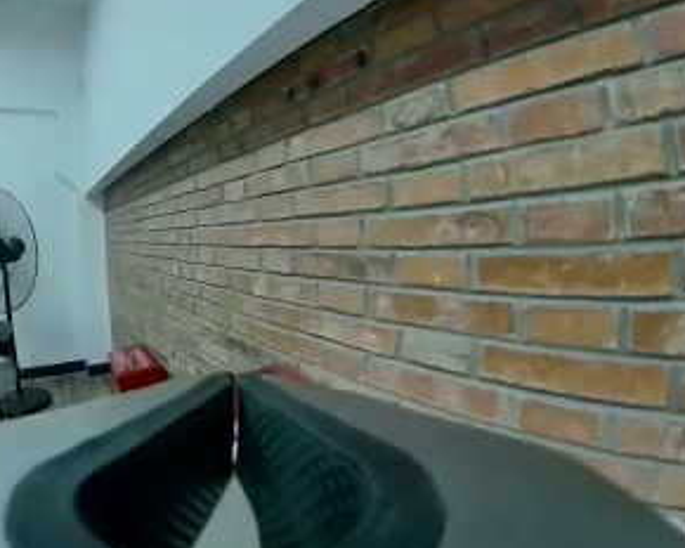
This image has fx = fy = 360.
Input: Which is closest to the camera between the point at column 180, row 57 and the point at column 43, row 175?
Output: The point at column 180, row 57.
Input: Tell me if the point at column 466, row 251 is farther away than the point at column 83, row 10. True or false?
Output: False.
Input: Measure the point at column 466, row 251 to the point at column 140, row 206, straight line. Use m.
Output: 1.48 metres.
